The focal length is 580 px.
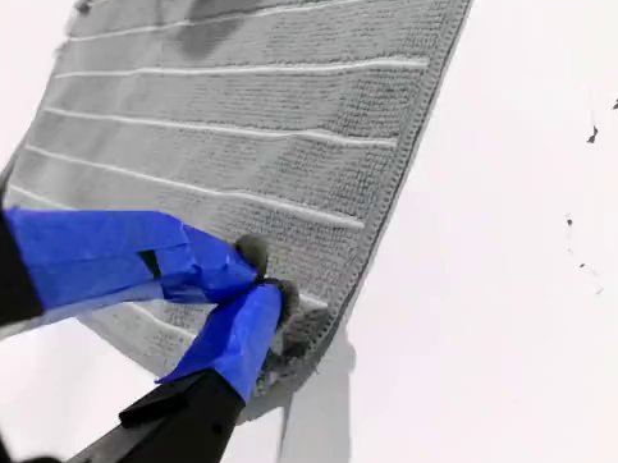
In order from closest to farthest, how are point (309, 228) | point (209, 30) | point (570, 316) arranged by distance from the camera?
1. point (570, 316)
2. point (309, 228)
3. point (209, 30)

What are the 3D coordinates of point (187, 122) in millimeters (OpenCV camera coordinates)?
(-48, -43, 227)

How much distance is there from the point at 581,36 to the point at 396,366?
0.296 ft

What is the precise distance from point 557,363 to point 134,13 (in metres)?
0.267

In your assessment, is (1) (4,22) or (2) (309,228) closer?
(2) (309,228)

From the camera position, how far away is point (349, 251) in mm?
152

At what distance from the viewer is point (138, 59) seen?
0.906 feet

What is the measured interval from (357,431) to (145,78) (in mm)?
191

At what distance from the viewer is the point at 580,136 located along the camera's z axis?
0.421ft

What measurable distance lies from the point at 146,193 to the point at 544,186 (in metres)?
0.154

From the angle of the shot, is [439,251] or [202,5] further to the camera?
[202,5]

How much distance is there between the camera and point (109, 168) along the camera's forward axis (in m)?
0.259

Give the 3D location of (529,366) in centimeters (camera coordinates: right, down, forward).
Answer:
(4.6, 2.8, 12.0)

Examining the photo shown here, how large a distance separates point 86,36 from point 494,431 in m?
0.309

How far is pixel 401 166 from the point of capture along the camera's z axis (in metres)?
0.153

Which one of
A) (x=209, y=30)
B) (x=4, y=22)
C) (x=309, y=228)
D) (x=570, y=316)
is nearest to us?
(x=570, y=316)

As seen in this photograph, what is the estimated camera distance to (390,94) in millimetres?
159

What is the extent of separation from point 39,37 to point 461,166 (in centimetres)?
36.1

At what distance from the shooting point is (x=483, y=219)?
0.138 metres

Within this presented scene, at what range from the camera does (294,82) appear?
0.191 metres

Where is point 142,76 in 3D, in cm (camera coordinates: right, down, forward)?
(-7.6, -7.1, 26.8)

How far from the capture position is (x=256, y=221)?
17.9 centimetres

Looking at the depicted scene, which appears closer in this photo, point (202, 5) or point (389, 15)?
point (389, 15)
